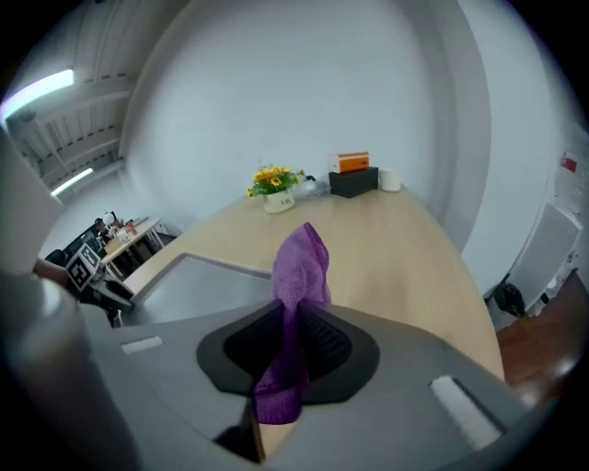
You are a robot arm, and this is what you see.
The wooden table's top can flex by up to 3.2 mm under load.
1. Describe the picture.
A fisheye view from a gripper shows its jaws holding a purple cloth above a light wooden table, with yellow flowers, some boxes and a white cup near a white wall.
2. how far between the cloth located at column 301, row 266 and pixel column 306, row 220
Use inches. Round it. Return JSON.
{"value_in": 13}
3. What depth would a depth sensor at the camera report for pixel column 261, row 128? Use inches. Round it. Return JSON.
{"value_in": 29}
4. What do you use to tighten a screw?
A screwdriver
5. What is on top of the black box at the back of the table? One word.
Box
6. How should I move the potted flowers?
Hold them by the white pot and keep it upright, without squeezing the blooms.
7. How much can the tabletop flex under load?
Up to 3.2 mm
